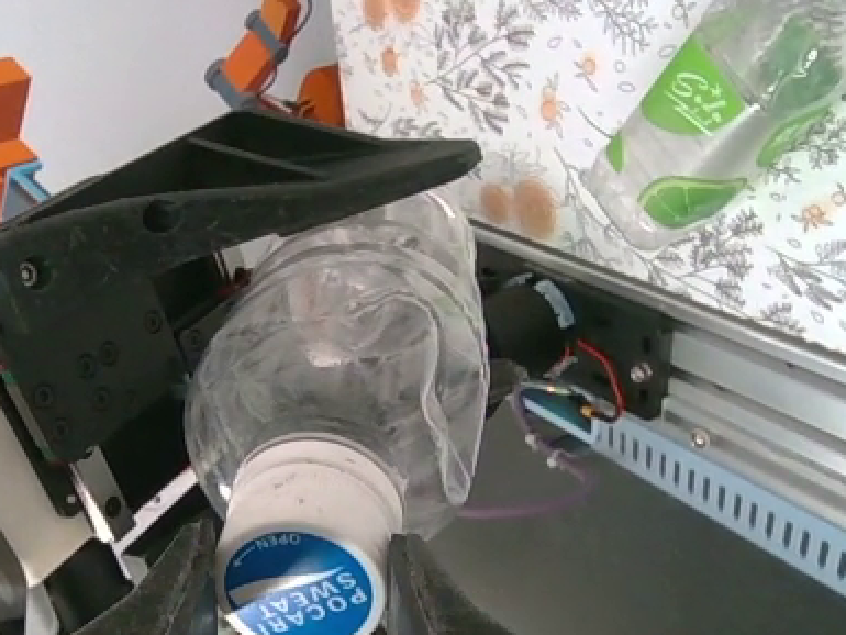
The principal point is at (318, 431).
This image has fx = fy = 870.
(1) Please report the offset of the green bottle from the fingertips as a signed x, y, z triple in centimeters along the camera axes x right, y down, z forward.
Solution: 16.6, -15.4, 19.1
